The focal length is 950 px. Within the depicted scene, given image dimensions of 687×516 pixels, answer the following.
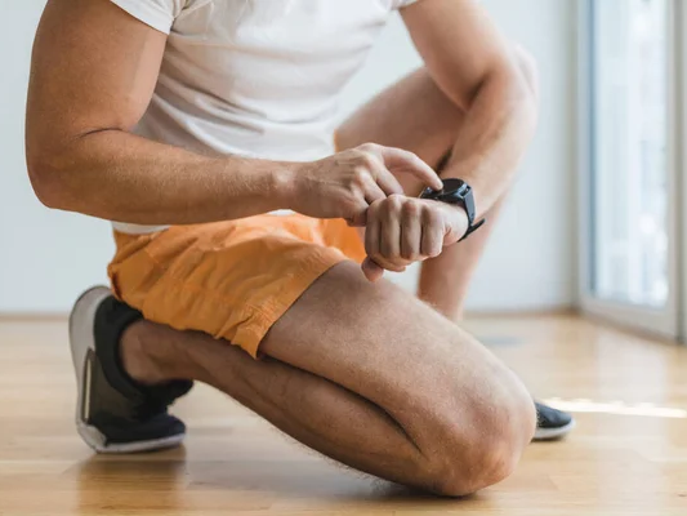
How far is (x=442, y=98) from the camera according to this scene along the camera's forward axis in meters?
1.56

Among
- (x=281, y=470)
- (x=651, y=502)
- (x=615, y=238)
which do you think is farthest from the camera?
(x=615, y=238)

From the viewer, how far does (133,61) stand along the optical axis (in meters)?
1.13

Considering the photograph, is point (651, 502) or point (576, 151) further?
point (576, 151)

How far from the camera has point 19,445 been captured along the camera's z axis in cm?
146

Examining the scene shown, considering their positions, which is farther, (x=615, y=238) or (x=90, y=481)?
(x=615, y=238)

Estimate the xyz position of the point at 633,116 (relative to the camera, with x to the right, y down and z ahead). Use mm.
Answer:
(1073, -522, 3486)

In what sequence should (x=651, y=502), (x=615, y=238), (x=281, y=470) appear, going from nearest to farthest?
(x=651, y=502), (x=281, y=470), (x=615, y=238)

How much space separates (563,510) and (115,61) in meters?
0.73

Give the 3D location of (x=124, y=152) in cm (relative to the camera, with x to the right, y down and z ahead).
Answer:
(-25, -12, 110)

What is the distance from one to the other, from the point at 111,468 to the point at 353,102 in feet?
9.74

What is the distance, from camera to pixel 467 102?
1490 millimetres

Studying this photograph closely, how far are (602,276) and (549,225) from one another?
0.35m

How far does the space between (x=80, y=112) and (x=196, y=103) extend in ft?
0.71

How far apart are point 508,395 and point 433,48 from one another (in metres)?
0.59

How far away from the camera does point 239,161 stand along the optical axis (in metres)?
1.08

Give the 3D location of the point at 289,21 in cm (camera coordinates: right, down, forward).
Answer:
(-7, -32, 128)

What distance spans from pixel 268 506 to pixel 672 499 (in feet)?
1.54

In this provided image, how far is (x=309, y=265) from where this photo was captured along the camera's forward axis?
3.98 ft

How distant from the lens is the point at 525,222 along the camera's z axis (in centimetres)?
405

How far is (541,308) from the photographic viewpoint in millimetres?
4029

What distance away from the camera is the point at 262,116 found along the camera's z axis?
52.8 inches
